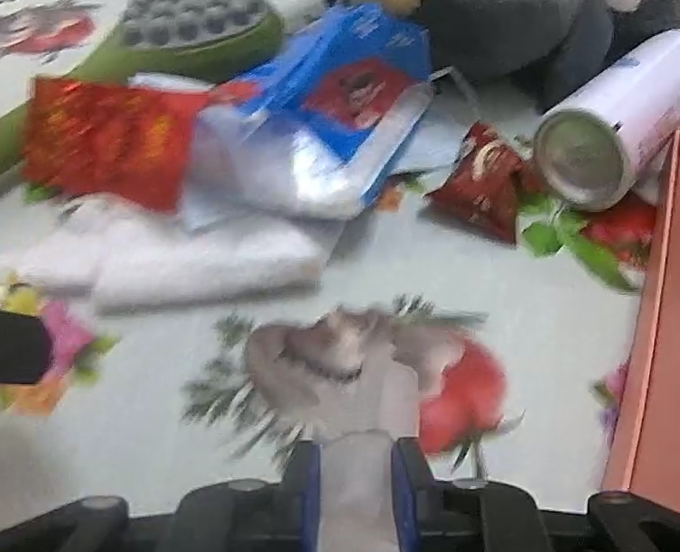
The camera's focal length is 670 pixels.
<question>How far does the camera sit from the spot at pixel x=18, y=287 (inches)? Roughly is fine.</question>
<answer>~10in</answer>
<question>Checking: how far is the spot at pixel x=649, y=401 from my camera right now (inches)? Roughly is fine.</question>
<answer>~8in</answer>
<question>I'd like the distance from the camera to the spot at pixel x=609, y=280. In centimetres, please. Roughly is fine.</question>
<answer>~31cm</answer>
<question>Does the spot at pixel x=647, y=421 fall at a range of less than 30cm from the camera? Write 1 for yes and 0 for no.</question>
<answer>1</answer>
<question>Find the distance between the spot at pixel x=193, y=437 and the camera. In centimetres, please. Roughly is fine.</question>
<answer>~23cm</answer>
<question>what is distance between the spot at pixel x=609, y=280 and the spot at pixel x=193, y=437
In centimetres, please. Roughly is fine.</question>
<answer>~21cm</answer>
